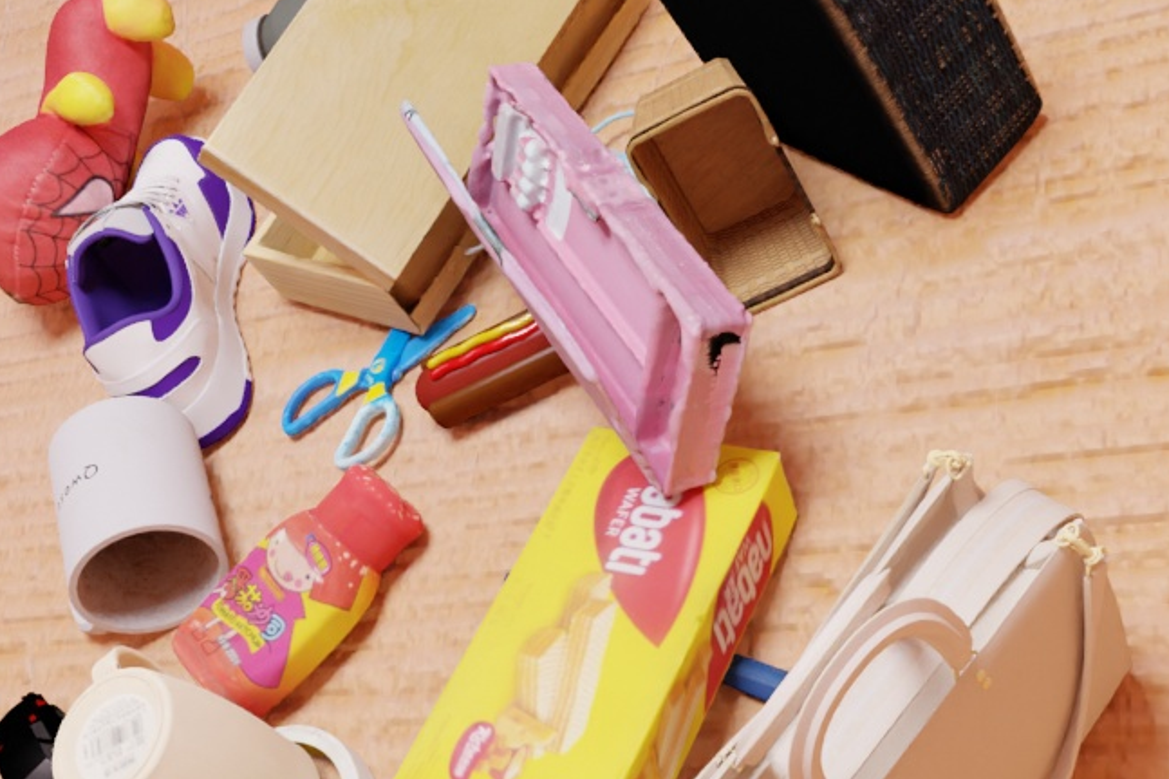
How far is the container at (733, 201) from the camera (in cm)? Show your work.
Edge pixels: (666, 84), (785, 301)
Real size ~ 11.6 cm
Apparent size = sqrt((785 - 666)**2 + (301 - 84)**2) = 247 px
Focal length ~ 1660 px
Distance = focal length * real size / apparent size = 1660 * 11.6 / 247 = 78.0 cm
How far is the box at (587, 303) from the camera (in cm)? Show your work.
Edge pixels: (404, 104), (685, 494)
Real size ~ 21.6 cm
Apparent size = sqrt((685 - 404)**2 + (494 - 104)**2) = 481 px
Distance = focal length * real size / apparent size = 1660 * 21.6 / 481 = 74.5 cm
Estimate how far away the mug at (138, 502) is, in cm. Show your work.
Edge pixels: (138, 397), (138, 635)
Real size ~ 12.9 cm
Apparent size = 635 - 397 = 238 px
Distance = focal length * real size / apparent size = 1660 * 12.9 / 238 = 90.0 cm
